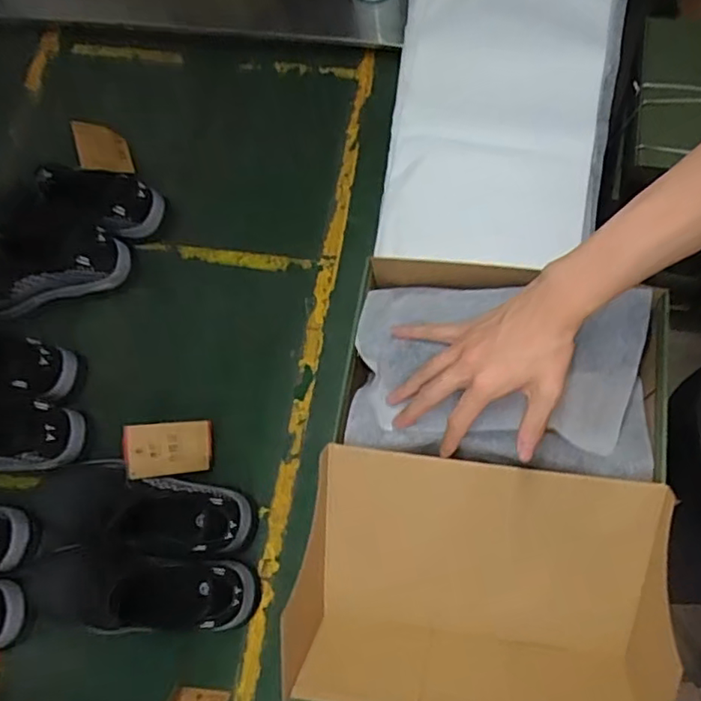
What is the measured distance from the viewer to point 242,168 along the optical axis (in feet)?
3.68

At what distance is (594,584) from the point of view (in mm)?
505

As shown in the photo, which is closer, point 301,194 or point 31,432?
point 31,432

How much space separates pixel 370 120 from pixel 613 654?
2.736ft

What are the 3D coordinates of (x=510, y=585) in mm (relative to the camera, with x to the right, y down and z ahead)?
(155, 225, 529)

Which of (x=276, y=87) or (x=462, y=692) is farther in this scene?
(x=276, y=87)

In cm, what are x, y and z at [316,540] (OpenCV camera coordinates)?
(-2.7, 17.7, 55.0)

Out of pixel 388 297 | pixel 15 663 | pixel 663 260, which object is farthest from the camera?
pixel 15 663

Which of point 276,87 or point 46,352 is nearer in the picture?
point 46,352

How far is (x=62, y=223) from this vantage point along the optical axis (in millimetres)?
936

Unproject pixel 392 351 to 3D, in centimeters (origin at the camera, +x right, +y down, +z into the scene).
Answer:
(4.4, 0.2, 56.2)

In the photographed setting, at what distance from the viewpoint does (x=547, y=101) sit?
91.5cm

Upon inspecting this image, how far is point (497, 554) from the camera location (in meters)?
0.54

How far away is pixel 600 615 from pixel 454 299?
33.9 centimetres

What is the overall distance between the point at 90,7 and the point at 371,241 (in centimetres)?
106.5

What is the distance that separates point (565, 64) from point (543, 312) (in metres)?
0.66

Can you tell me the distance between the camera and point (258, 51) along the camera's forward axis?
107.7 centimetres

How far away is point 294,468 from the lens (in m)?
0.83

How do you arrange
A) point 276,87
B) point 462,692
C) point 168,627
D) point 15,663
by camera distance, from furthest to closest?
point 276,87, point 15,663, point 168,627, point 462,692

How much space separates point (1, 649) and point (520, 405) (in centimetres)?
74.9

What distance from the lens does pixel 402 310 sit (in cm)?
60.4

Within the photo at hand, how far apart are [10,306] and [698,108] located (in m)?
1.13

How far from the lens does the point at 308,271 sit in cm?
94.2
